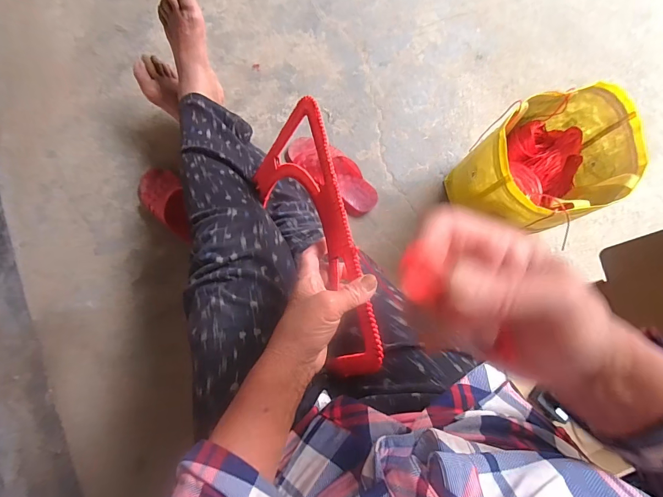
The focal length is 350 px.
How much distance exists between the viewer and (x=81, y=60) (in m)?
0.828

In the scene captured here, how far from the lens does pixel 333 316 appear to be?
321mm

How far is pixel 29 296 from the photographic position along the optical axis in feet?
2.359

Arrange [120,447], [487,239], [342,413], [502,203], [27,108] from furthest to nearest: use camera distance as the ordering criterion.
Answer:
1. [27,108]
2. [120,447]
3. [502,203]
4. [342,413]
5. [487,239]

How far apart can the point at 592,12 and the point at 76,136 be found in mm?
1296

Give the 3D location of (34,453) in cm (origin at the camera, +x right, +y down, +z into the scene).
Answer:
(-59.7, 41.2, 70.6)

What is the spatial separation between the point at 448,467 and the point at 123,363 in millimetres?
698

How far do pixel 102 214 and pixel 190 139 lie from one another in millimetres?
320

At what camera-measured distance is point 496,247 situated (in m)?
0.188

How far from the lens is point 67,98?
80.9 centimetres

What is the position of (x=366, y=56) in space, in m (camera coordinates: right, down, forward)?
(0.087, -0.482, 0.881)

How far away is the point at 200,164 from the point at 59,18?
2.231 feet

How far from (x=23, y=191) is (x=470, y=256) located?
3.078ft

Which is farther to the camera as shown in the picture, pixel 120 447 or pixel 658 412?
pixel 120 447

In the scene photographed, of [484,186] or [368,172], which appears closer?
[484,186]

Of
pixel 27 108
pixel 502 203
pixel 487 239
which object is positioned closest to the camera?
pixel 487 239

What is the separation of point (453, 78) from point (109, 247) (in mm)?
905

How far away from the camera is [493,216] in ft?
2.150

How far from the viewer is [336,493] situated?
0.283m

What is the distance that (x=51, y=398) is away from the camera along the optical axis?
2.296 ft

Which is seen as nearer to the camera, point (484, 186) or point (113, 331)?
point (484, 186)

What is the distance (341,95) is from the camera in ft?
2.806

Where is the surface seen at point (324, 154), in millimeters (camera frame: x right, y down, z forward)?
(-8, -104, 391)
